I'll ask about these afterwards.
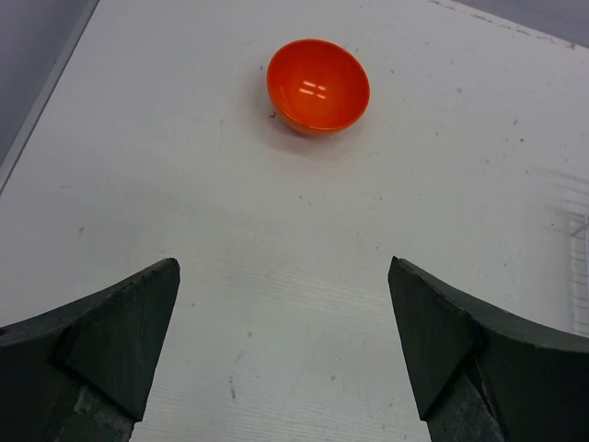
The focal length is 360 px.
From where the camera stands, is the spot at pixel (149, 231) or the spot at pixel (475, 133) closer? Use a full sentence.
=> Between the spot at pixel (475, 133) and the spot at pixel (149, 231), the nearer to the camera turns out to be the spot at pixel (149, 231).
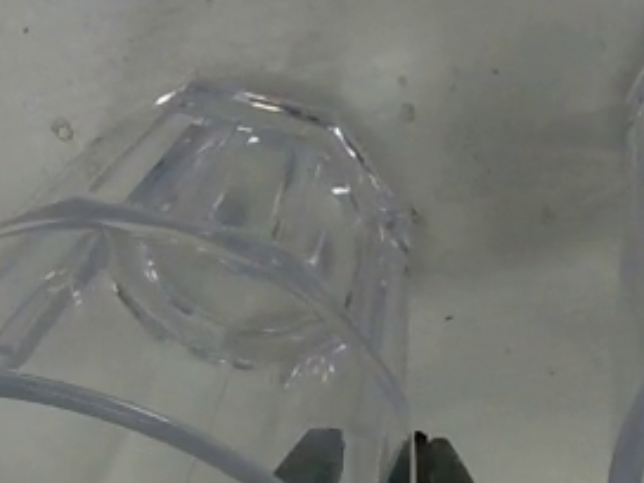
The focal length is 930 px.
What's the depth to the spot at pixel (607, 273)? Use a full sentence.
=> The spot at pixel (607, 273) appears at a camera distance of 0.174 m.
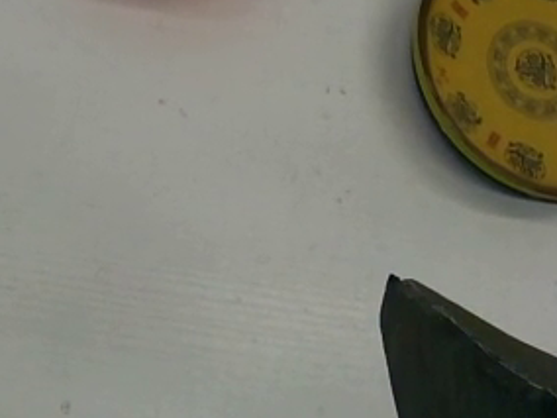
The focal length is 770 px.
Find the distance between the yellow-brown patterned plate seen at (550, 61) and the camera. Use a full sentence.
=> Along the camera's viewing axis, the yellow-brown patterned plate seen at (550, 61) is 0.419 m out.
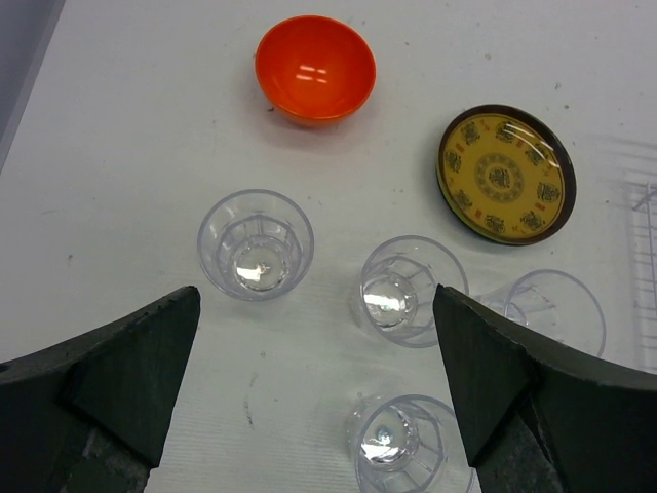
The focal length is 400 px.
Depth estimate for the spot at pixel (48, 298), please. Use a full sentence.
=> The camera depth at the spot at pixel (48, 298) is 0.339 m.
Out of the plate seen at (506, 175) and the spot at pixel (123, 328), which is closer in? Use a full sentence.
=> In this photo, of the plate seen at (506, 175) and the spot at pixel (123, 328), the one closer to the camera is the spot at pixel (123, 328).
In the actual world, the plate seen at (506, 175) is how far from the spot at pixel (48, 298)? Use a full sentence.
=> Measured in 3D, the distance from the plate seen at (506, 175) to the spot at pixel (48, 298) is 0.444 m.
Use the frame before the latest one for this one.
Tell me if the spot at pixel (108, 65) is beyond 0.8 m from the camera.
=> No
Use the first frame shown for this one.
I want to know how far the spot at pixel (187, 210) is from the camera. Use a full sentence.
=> The depth of the spot at pixel (187, 210) is 0.370 m.
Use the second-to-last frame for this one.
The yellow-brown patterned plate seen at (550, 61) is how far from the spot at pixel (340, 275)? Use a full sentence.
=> The distance of the spot at pixel (340, 275) from the yellow-brown patterned plate seen at (550, 61) is about 0.162 m.
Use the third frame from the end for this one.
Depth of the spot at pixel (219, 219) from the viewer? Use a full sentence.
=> Relative to the camera, the spot at pixel (219, 219) sits at a depth of 0.176 m.
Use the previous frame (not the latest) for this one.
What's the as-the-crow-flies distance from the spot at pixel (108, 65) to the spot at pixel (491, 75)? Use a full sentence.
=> The 3D distance between the spot at pixel (108, 65) and the spot at pixel (491, 75) comes to 0.196 m.
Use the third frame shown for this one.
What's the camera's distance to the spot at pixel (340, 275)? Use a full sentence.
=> From where the picture was taken, the spot at pixel (340, 275) is about 0.379 m away.
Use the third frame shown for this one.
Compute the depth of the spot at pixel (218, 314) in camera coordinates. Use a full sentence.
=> From the lens, the spot at pixel (218, 314) is about 0.361 m away.
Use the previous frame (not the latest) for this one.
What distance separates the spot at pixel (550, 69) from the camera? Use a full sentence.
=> The picture puts the spot at pixel (550, 69) at a depth of 0.418 m.
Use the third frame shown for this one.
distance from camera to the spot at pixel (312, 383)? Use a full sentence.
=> The camera sees the spot at pixel (312, 383) at a depth of 0.363 m.
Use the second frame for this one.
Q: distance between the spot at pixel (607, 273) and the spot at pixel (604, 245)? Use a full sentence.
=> The actual distance between the spot at pixel (607, 273) and the spot at pixel (604, 245) is close to 0.006 m.
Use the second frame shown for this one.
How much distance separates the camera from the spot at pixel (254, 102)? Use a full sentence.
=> The estimated depth of the spot at pixel (254, 102) from the camera is 0.169 m.
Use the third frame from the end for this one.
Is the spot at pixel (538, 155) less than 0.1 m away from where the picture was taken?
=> No
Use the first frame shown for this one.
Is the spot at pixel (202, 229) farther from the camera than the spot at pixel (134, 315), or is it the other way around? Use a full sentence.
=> Of the spot at pixel (202, 229) and the spot at pixel (134, 315), the more remote from the camera is the spot at pixel (202, 229).
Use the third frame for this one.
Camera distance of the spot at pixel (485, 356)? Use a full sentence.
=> The depth of the spot at pixel (485, 356) is 0.105 m.
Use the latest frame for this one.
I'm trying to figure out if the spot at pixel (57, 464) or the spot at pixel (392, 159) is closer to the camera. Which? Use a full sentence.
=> Comparing the spot at pixel (57, 464) with the spot at pixel (392, 159), the nearer to the camera is the spot at pixel (57, 464).
